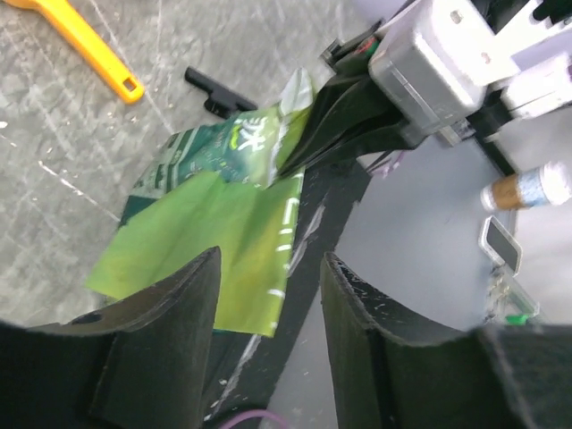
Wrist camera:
Q1. For someone facing the lens head-on, which arm, left or right, would have to reach across their body to touch the scoop at (58, 12)?
1) right
2) left
A1. 2)

Q2. Someone sharing the camera's viewpoint is told to glance toward the scoop at (58, 12). With 12 o'clock straight ahead, should they glance nearer 3 o'clock or 9 o'clock?
1) 9 o'clock
2) 3 o'clock
A2. 1)

